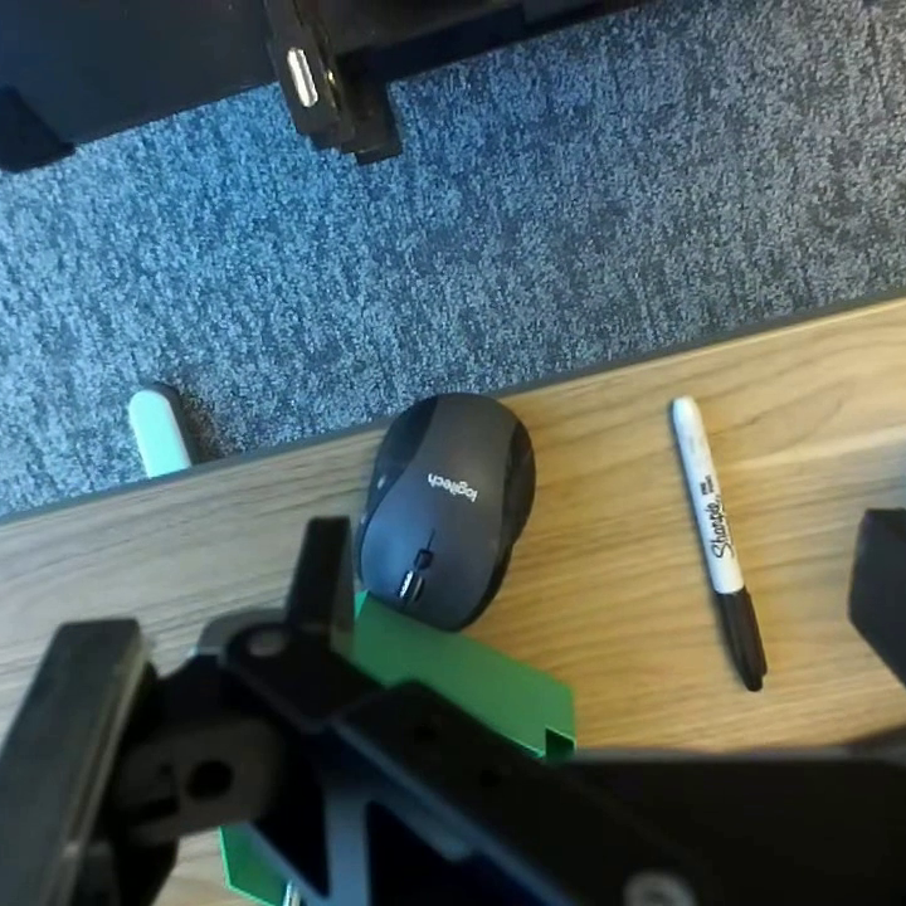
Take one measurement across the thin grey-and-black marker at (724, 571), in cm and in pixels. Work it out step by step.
Physical size: about 13.5 cm
Edges: (679, 398), (756, 692)
Size in pixels = sqrt((756 - 679)^2 + (692 - 398)^2) = 304 px
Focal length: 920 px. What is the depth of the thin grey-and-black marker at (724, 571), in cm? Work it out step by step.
Distance = focal length * physical size / size in pixels = 920 * 13.5 / 304 = 40.9 cm
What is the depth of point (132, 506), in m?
0.427
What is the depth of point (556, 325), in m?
1.134
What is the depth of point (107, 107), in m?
0.369
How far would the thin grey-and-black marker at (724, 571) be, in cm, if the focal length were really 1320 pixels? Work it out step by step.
Distance = focal length * physical size / size in pixels = 1320 * 13.5 / 304 = 58.6 cm
